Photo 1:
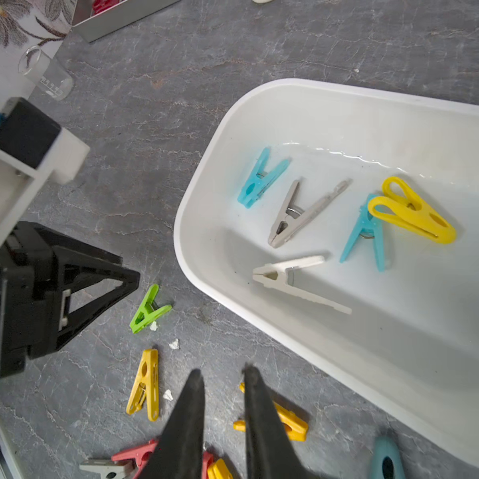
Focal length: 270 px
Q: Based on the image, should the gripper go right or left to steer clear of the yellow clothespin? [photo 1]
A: left
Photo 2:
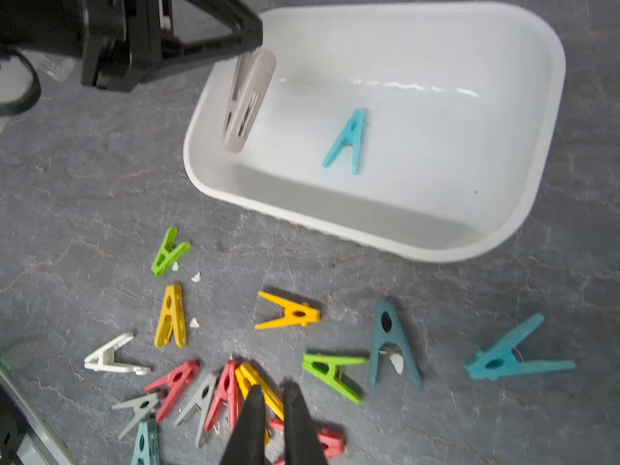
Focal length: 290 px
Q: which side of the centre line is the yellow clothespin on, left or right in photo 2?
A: left
